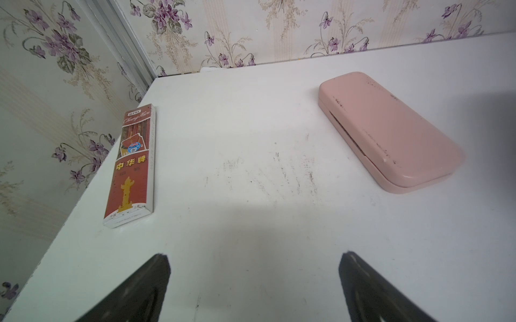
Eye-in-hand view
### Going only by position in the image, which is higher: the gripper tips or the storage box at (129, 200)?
The storage box at (129, 200).

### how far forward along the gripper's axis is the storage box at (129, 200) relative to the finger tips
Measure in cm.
10.1 centimeters.

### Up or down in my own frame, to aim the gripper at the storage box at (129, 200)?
Down.

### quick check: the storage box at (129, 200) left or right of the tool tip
Left.

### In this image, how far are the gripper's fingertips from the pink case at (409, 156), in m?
0.173 meters.

